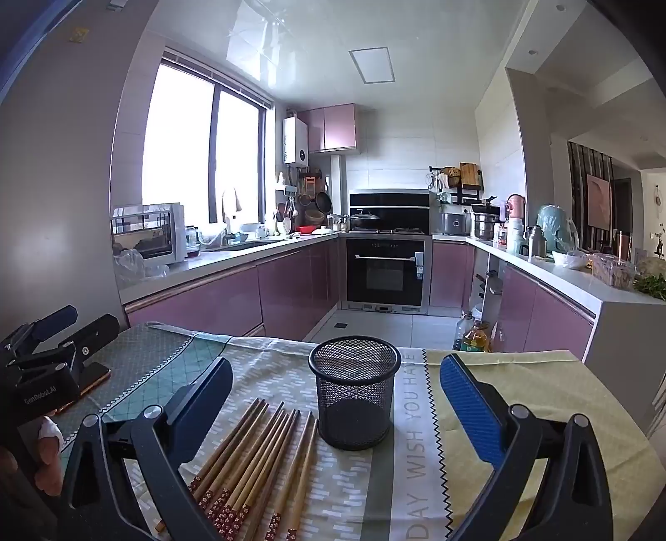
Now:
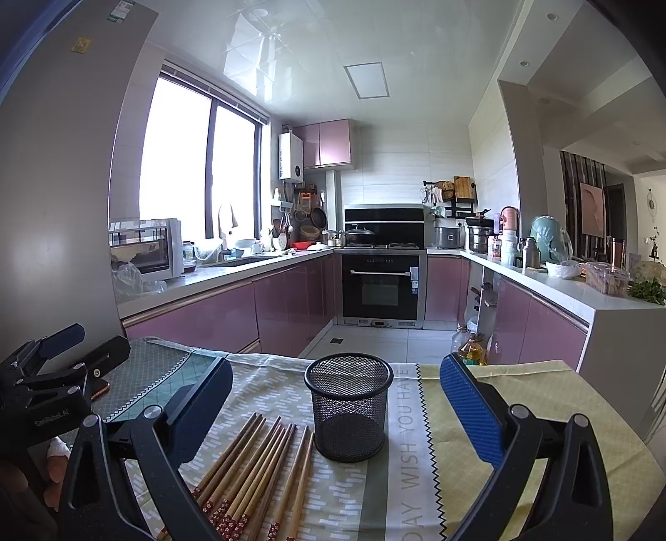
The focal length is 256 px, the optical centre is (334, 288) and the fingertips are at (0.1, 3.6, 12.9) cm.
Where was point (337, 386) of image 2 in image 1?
[342, 371]
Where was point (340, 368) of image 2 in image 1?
[345, 352]
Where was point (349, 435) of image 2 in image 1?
[354, 421]
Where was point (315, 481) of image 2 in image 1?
[318, 470]
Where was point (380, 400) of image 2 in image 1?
[386, 385]
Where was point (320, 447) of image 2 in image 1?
[324, 435]
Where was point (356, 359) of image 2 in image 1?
[363, 342]
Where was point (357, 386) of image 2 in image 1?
[362, 371]
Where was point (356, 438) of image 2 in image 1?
[361, 425]
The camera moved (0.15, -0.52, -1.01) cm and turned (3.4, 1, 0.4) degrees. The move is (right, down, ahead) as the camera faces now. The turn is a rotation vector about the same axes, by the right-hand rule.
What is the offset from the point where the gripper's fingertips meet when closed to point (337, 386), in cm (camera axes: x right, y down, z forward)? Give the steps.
Same point in image 1: (342, 371)
Lens distortion: small
With the camera's turn undone = (342, 371) rotated by (-3.4, -1, -0.4) degrees = (338, 388)
Shift in y = 388 - 386 = 2 px, too small to triangulate
Estimated depth ≈ 26.6 cm
Right of the camera ≈ 0.3 cm
Down from the camera ≈ 10.8 cm
Offset = (right, down, depth) - fingertips = (0.3, 10.8, 26.6) - (0.1, 3.6, 12.9) = (0.2, 7.2, 13.7) cm
Between the fingers? no
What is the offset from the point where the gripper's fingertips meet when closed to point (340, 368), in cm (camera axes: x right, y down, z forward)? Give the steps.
Same point in image 1: (345, 352)
Lens distortion: small
With the camera's turn undone = (345, 352) rotated by (-3.4, -1, -0.4) degrees = (341, 368)
Shift in x = 341 - 340 = 1 px, too small to triangulate
Estimated depth ≈ 27.5 cm
Right of the camera ≈ 0.6 cm
Down from the camera ≈ 9.0 cm
Offset = (right, down, depth) - fingertips = (0.6, 9.0, 27.5) - (0.1, 3.6, 12.9) = (0.5, 5.4, 14.6) cm
Between the fingers? no
